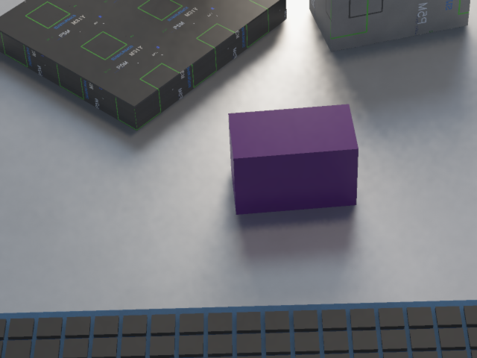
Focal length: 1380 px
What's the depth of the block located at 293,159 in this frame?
roughly 98.1 centimeters

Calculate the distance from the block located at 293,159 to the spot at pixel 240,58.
roughly 19.2 centimeters

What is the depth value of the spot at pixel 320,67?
roughly 113.6 centimeters

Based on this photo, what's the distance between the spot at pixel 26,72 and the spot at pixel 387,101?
roughly 29.9 centimeters

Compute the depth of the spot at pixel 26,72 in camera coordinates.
roughly 114.4 centimeters

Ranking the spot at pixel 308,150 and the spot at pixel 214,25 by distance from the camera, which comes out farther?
the spot at pixel 214,25

